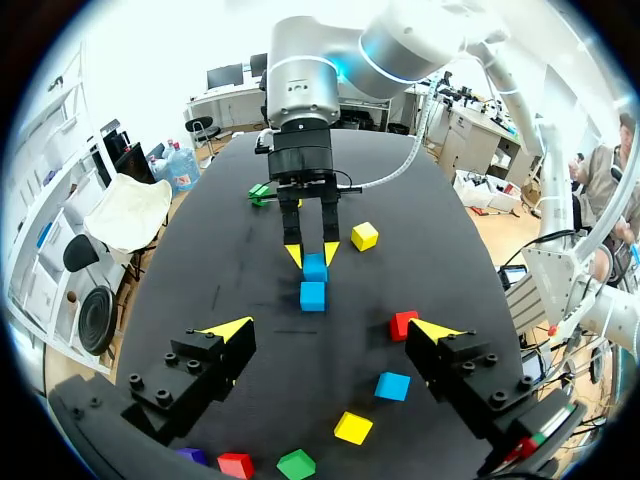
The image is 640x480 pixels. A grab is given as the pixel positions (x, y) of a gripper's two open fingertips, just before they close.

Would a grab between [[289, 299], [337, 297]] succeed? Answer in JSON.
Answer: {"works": true}

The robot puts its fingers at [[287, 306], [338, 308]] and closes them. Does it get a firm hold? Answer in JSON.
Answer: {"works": true}

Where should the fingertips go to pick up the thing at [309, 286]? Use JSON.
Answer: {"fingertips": [[294, 299], [332, 299]]}

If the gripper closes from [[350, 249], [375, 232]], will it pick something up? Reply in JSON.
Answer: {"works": true}

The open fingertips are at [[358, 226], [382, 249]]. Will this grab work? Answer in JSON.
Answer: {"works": true}

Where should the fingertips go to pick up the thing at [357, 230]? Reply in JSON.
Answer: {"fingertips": [[346, 242], [379, 238]]}

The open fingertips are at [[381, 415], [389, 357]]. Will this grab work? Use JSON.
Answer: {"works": true}

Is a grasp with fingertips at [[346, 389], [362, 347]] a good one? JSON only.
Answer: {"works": false, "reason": "misses"}

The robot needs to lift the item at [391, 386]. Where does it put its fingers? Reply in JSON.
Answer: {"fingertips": [[368, 382], [408, 391]]}

